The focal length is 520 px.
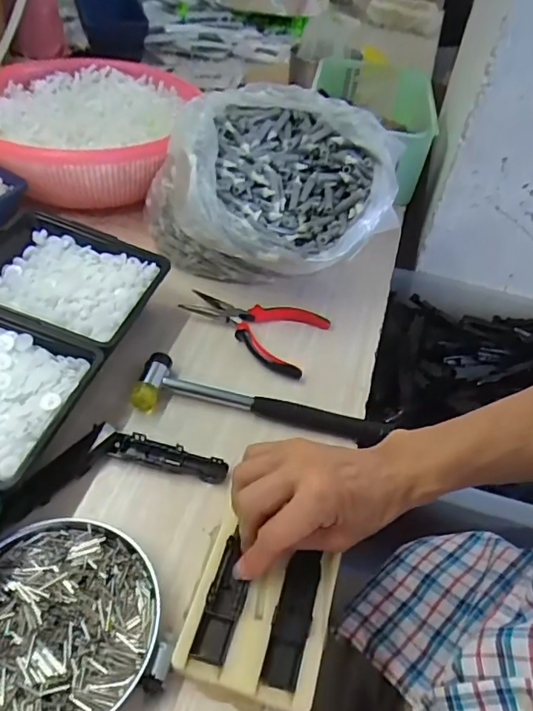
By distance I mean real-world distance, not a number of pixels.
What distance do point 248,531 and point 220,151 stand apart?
1.422 feet

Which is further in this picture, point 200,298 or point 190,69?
point 190,69

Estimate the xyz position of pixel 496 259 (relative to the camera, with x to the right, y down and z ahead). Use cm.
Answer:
(32.3, -13.5, 73.2)

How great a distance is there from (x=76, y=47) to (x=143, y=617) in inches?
49.85

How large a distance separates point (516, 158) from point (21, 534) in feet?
2.21

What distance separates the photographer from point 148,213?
0.65m

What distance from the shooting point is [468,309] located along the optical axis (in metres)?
0.77

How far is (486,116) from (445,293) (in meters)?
0.25

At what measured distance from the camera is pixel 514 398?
411 millimetres

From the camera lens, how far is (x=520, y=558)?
0.45 meters

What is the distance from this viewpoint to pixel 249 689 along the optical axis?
31.7 cm

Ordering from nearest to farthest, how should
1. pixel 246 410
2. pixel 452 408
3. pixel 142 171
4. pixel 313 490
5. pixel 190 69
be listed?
pixel 313 490 → pixel 246 410 → pixel 142 171 → pixel 452 408 → pixel 190 69

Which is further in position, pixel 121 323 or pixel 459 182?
pixel 459 182

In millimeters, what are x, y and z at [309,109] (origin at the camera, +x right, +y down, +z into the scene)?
(52, -296, 626)

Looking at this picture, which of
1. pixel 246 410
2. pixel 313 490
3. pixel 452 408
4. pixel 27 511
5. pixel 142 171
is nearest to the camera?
pixel 313 490

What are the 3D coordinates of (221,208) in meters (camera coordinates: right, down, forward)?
(-0.045, -0.147, 0.522)

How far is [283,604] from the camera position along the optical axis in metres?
0.36

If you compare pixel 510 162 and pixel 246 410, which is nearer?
pixel 246 410

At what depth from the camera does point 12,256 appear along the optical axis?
526mm

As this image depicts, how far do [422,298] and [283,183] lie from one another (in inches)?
11.54

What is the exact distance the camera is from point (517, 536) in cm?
58.0

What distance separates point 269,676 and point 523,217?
0.63 meters

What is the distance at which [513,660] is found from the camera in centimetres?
36.0
